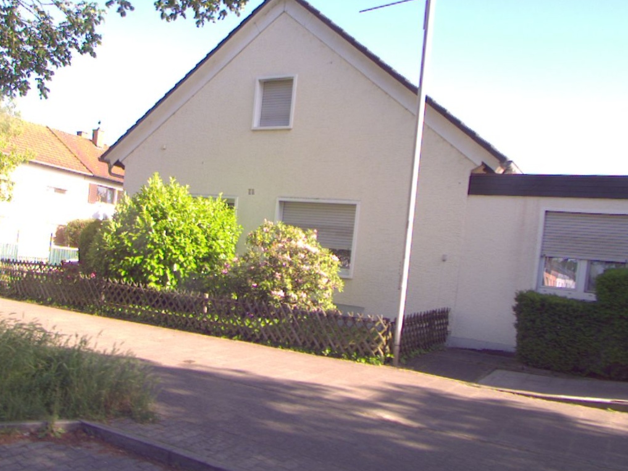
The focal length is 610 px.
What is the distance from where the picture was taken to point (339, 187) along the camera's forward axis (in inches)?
497

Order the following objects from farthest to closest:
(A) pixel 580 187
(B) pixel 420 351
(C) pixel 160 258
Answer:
(C) pixel 160 258 → (A) pixel 580 187 → (B) pixel 420 351

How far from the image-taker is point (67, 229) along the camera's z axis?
1374 inches

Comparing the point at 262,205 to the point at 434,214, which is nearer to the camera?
the point at 434,214

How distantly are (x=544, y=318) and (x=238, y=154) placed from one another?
747 cm

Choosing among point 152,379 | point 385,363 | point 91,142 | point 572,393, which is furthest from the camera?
point 91,142

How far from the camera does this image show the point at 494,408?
273 inches

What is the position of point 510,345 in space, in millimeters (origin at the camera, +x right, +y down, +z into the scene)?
(3433, 1881, 10945)

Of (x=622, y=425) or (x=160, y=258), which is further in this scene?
(x=160, y=258)

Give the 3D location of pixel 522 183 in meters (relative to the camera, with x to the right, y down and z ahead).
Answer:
(3.59, -0.84, 11.08)

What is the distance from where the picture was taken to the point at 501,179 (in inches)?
442

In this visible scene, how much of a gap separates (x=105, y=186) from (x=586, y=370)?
34.8 meters

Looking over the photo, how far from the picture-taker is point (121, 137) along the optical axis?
15085mm

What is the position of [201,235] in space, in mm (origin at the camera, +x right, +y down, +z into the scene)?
(-2202, -4, 11735)

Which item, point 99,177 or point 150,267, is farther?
point 99,177

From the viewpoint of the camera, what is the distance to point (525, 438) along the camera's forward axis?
18.9ft

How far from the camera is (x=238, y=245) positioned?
44.7ft

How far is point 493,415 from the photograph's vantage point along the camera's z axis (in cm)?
653

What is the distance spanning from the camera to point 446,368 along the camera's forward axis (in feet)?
29.6

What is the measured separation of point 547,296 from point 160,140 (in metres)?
9.64

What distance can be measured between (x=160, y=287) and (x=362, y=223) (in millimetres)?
4165

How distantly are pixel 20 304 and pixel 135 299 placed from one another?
2.78 metres

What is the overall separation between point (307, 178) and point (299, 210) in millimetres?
684
